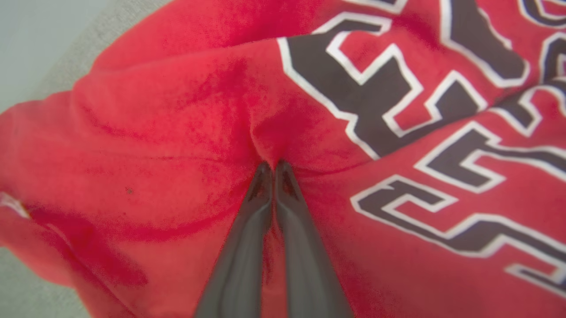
The camera sees the surface at (95, 48) at a depth of 11.5 cm.
The surface at (53, 81) has a depth from the camera of 11.9 cm.
In this image, the depth of the surface at (112, 24) is roughly 11.5 cm.
Measured from the camera, the surface at (70, 63) is 11.9 cm away.
